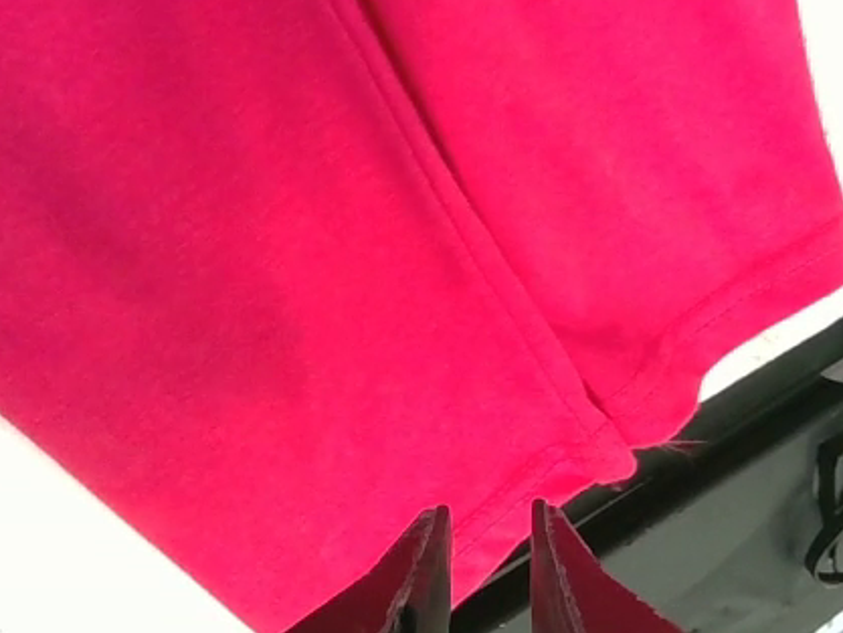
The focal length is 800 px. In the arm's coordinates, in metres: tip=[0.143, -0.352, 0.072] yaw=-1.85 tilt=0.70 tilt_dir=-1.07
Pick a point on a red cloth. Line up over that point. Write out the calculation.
Red cloth: pixel (318, 243)
Where the gripper would land: (367, 426)
Error right in the image ≈ -0.008 m
Error up in the image ≈ 0.046 m
Image right, in the arm's axes = (cos(yaw), sin(yaw)) = (cos(-1.85), sin(-1.85)) = (-0.276, -0.961)
Image up, in the arm's axes = (-sin(yaw), cos(yaw)) = (0.961, -0.276)
Move = error right × image right + error up × image up = -0.008 × (-0.276, -0.961) + 0.046 × (0.961, -0.276) = (0.046, -0.005) m
Goal = tip + move = (0.143, -0.352) + (0.046, -0.005) = (0.189, -0.357) m
Distance to move = √(0.046² + (-0.005)²) = 0.046 m
Lined up already (within 0.02 m)? 0.046 ≥ 0.02, so no
